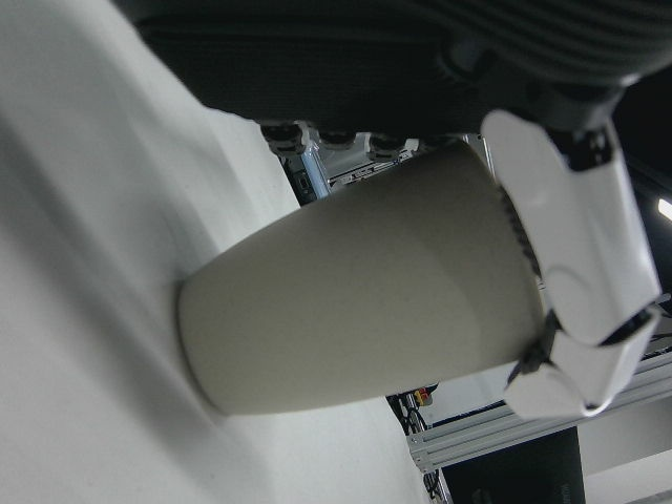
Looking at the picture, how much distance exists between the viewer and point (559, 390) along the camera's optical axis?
0.102 metres

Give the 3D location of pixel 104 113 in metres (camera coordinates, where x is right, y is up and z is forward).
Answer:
(-0.077, 0.045, 0.161)

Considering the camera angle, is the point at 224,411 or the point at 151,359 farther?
the point at 224,411

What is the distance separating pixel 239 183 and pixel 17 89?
0.188 metres

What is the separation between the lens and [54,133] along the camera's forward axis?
0.129m

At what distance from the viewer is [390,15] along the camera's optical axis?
0.243 ft

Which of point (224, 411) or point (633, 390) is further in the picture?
point (633, 390)

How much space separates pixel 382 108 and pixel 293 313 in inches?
2.49

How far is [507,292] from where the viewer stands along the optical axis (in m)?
0.111

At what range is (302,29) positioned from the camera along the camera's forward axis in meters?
0.077

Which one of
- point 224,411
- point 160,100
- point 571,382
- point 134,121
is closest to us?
point 571,382

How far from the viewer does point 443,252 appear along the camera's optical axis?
0.119 m

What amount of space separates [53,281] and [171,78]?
166 millimetres

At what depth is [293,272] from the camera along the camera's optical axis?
5.34 inches

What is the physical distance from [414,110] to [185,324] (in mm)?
101

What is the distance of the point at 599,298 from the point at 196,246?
157 millimetres

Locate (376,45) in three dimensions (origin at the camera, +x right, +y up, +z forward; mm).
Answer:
(6, 34, 80)

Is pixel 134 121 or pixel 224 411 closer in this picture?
pixel 224 411

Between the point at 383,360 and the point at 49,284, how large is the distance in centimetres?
8.2

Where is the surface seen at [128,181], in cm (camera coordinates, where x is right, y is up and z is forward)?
(-6.9, 2.3, 16.1)

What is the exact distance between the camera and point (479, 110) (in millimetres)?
96

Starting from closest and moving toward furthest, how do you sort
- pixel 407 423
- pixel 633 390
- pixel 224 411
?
1. pixel 224 411
2. pixel 633 390
3. pixel 407 423

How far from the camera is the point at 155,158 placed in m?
0.190
